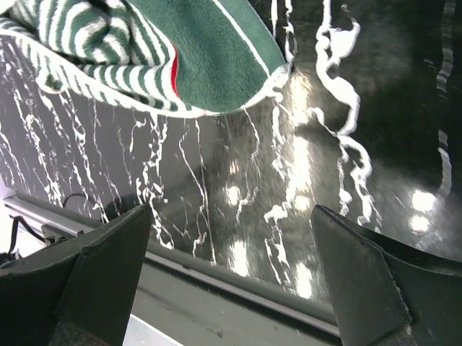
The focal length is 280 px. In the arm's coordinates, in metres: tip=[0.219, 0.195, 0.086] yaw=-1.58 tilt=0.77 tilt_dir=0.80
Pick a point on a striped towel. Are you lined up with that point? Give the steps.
Striped towel: pixel (174, 58)
Where the gripper would land, going straight down: (293, 169)
Offset right in the picture: about -0.093 m
Offset up in the picture: about 0.078 m
Picture right, in the arm's axes = (cos(yaw), sin(yaw)) = (cos(-1.58), sin(-1.58)) = (-0.009, -1.000)
Picture up, in the arm's axes = (-sin(yaw), cos(yaw)) = (1.000, -0.009)
Move = offset right * picture right + offset up * picture up = -0.093 * (-0.009, -1.000) + 0.078 * (1.000, -0.009) = (0.079, 0.092) m
New position = tip + move = (0.219, 0.195) + (0.079, 0.092) = (0.298, 0.287) m
Length of the move = sqrt(0.079^2 + 0.092^2) = 0.121 m
Lined up (within 0.02 m)? 0.121 >= 0.02, so no
